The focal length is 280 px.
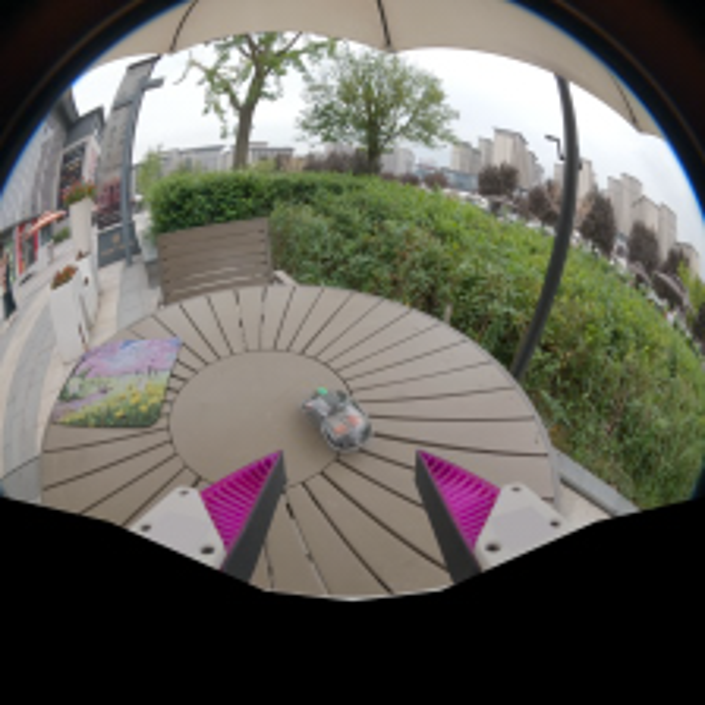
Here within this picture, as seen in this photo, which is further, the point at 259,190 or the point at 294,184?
the point at 294,184

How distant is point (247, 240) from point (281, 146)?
5157mm

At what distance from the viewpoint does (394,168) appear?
5431 mm

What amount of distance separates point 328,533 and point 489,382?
0.349m

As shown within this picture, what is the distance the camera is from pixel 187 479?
236mm

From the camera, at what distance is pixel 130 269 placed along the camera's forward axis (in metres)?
3.016

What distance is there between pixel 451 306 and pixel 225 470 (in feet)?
5.817

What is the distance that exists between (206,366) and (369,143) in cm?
674.3

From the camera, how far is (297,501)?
242 mm

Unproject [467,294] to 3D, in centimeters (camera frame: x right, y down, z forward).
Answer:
(73.7, -36.9, 164.6)

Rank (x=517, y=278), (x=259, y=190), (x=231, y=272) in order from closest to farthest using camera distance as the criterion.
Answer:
(x=231, y=272) → (x=517, y=278) → (x=259, y=190)

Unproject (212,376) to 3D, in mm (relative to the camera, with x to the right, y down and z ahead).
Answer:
(-212, 37, 377)

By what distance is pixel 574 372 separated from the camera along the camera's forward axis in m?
1.197

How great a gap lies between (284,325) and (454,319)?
4.907ft

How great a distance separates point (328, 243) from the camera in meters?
2.440

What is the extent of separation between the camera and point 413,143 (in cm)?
484.6

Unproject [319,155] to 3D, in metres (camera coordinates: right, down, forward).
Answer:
(-0.742, -4.337, 4.944)

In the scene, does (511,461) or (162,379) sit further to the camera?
(162,379)

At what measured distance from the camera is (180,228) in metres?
2.640

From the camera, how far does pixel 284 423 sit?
0.325m

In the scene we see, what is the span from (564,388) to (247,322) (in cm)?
164.9

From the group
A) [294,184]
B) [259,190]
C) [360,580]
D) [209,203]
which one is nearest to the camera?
[360,580]

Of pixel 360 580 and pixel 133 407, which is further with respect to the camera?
pixel 133 407
